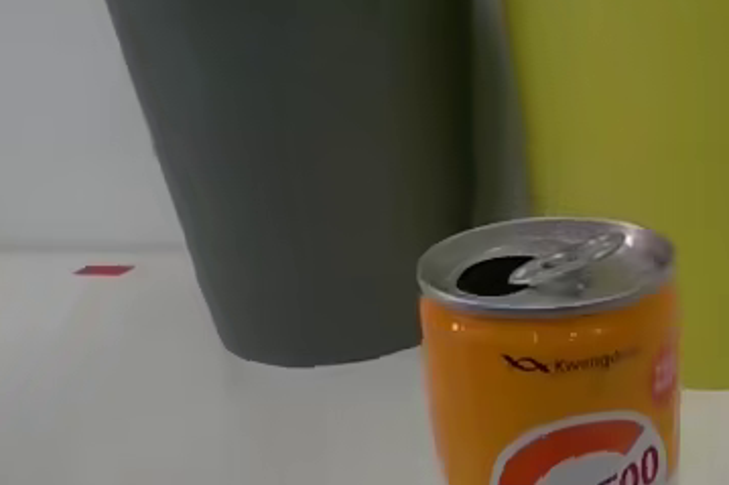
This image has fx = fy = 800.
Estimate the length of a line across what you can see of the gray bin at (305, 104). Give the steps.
True size ≈ 16.3 cm
Edge pixels: (152, 139), (470, 113)
Size in pixels = √((470 - 152)² + (139 - 113)²) = 319 px
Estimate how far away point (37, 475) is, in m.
0.34
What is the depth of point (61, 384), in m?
0.43
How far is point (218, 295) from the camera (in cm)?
42.5
